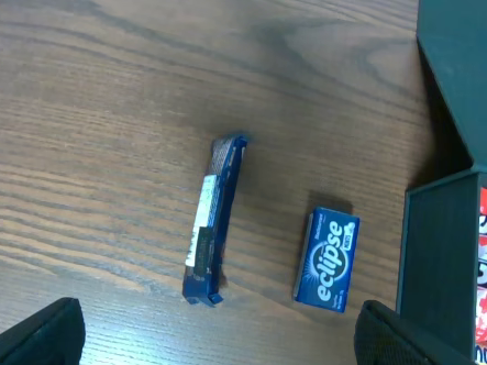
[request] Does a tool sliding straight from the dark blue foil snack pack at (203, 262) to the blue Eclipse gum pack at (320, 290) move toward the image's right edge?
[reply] yes
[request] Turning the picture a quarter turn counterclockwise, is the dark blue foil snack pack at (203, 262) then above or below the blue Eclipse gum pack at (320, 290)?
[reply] below
